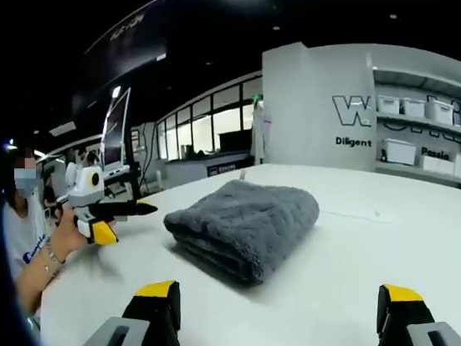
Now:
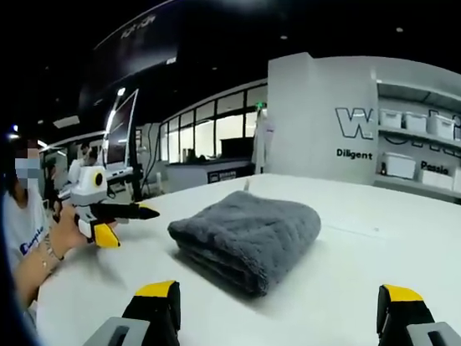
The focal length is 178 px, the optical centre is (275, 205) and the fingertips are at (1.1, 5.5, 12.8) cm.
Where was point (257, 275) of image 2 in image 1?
[251, 262]
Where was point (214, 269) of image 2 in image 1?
[209, 258]
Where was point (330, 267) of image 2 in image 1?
[330, 252]
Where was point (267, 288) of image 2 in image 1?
[262, 276]
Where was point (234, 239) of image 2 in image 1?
[226, 226]
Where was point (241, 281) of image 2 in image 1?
[235, 269]
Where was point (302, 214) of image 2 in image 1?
[297, 199]
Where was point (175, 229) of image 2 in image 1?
[171, 221]
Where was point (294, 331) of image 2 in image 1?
[292, 320]
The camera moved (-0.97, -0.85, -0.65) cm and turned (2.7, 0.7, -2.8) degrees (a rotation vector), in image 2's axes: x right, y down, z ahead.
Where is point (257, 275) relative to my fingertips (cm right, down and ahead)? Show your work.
Same point in image 1: (251, 262)
Lens distortion: small
With the camera's turn undone = (251, 262) rotated by (-2.7, -0.7, 2.8) degrees = (245, 270)
Shift in x = 245 - 257 = -12 px
Pixels from centre = 245 - 275 = -30 px
Depth = (focal length × move right - pixels from centre × move ahead) / shift = (178 × (-0.97) - (-30) × (-0.65)) / (-12) = (-172.66 - 19.5) / (-12) = -192.16 / (-12) = 16.0 cm
Right of the camera ≈ -1.7 cm
Down from the camera ≈ 6.6 cm
From the fingertips = (right, down, depth) - fingertips = (-1.7, 6.6, 16.0) - (1.1, 5.5, 12.8) = (-2.8, 1.1, 3.2) cm
Between the fingers? no
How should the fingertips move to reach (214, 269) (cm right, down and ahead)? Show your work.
Same point in image 1: (209, 258)
Lens distortion: small
With the camera's turn undone = (209, 258) rotated by (-2.7, -0.7, 2.8) degrees = (203, 264)
Shift in x = 203 - 214 = -11 px
Pixels from centre = 203 - 275 = -72 px
Depth = (focal length × move right - pixels from centre × move ahead) / shift = (178 × (-0.97) - (-72) × (-0.65)) / (-11) = (-172.66 - 46.8) / (-11) = -219.46 / (-11) = 20.0 cm
Right of the camera ≈ -7.5 cm
Down from the camera ≈ 7.8 cm
From the fingertips = (right, down, depth) - fingertips = (-7.5, 7.8, 20.0) - (1.1, 5.5, 12.8) = (-8.6, 2.3, 7.2) cm
Between the fingers? no
